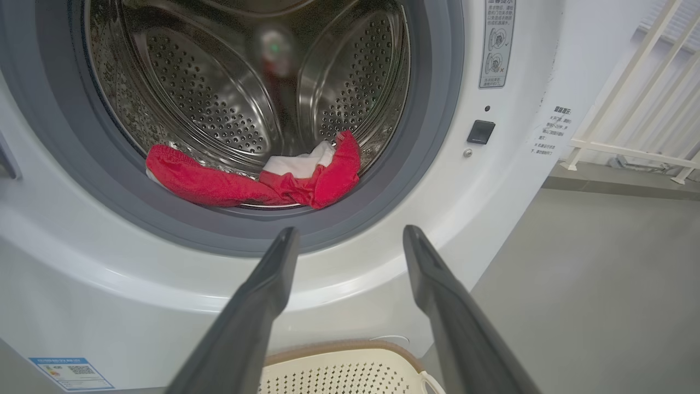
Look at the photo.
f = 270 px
**What depth does the camera see the spot at pixel (304, 280) at?**
Around 0.33 m.

**Depth order question: does the spot at pixel (304, 311) come after the spot at pixel (486, 208) going away from the camera?**
Yep.

**Say the depth of the spot at pixel (396, 377).**
Around 0.41 m.

**How far is the spot at pixel (94, 220) from where the picture was taken?**
Around 0.23 m.

**Based on this photo, what's the distance between the spot at pixel (304, 280) and the spot at pixel (94, 220)?**
Around 0.22 m.

**Work out how far the spot at pixel (486, 208) is from the spot at pixel (304, 311).**
Around 0.26 m.

**Quick one: depth of the spot at pixel (600, 120)?**
Around 1.25 m.

**How long would a straight line from the spot at pixel (638, 76) to the spot at pixel (600, 120) be?**
Around 0.24 m.

